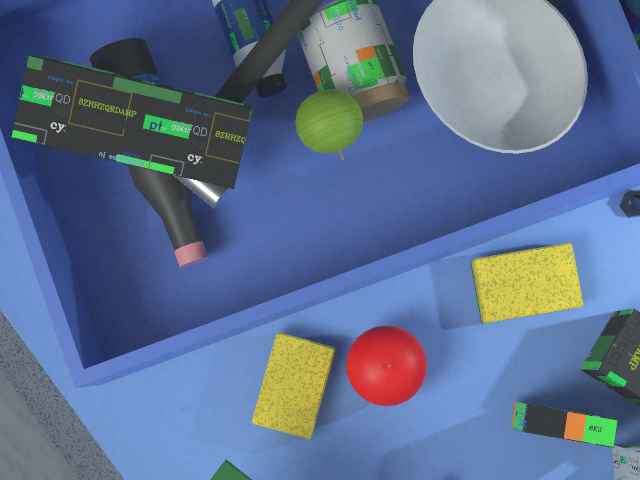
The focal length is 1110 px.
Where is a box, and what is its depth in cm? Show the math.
Location: (564, 424)
Opposite edges: (513, 415), (615, 433)
Size in pixels = √((615 - 513)² + (433 - 415)²) = 104 px
Real size ≈ 10.1 cm
Distance from the camera = focal length × real size / size in pixels = 1110 × 10.1 / 104 = 107.8 cm
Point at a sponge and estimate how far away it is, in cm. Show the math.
Location: (526, 283)
Opposite edges: (476, 291), (577, 274)
Size in pixels = √((577 - 476)² + (291 - 274)²) = 102 px
Real size ≈ 10.3 cm
Distance from the camera = focal length × real size / size in pixels = 1110 × 10.3 / 102 = 112.1 cm
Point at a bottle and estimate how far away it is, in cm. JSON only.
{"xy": [245, 35], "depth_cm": 111.6}
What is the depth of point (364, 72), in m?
1.076
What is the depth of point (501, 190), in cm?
115.1
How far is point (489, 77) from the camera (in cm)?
110.4
